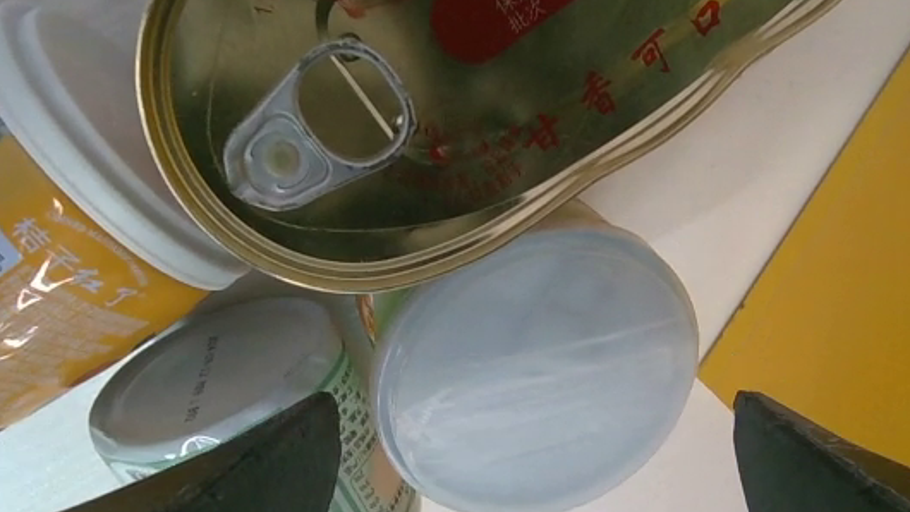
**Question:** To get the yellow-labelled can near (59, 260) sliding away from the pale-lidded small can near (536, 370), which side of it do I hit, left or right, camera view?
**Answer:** right

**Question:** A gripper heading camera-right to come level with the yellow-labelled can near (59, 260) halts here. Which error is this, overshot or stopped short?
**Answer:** overshot

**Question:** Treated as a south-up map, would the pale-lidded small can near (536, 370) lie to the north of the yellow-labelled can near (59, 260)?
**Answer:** yes

